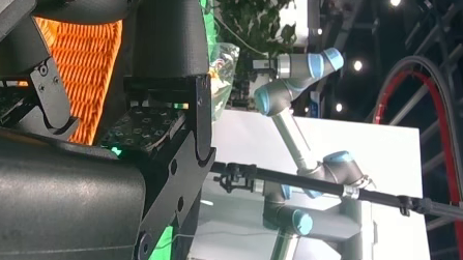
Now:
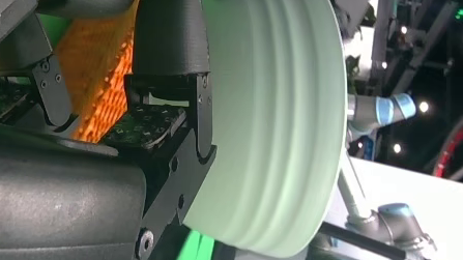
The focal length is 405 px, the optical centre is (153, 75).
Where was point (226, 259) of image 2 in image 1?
[189, 225]
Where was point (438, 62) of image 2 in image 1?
[366, 23]
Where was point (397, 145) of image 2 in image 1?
[338, 104]
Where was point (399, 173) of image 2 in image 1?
[339, 125]
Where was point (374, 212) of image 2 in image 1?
[319, 163]
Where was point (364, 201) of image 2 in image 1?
[309, 154]
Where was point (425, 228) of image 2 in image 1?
[364, 170]
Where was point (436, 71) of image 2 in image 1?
[365, 32]
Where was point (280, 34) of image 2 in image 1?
moved
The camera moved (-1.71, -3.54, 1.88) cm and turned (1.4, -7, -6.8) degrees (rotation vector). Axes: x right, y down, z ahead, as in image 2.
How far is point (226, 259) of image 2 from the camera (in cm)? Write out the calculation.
Match in image 1: (189, 225)
Lens distortion: small
Without the rotation = (189, 225) rotated by (-1.4, 7, 6.8) degrees = (221, 245)
Parallax in y = 245 - 259 = -14 px
Pixels from centre = 245 - 75 = 170 px
Depth = (focal length * move down - pixels from centre * move ahead) / parallax = (405 * (-3.54) - 170 * 1.88) / (-14) = (-1433.7 - 319.6) / (-14) = -1753.3 / (-14) = 125.2 cm
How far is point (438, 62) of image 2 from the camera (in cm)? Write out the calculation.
Match in image 1: (366, 23)
Lens distortion: too large to triangulate
Estimated depth ≈ 576.8 cm
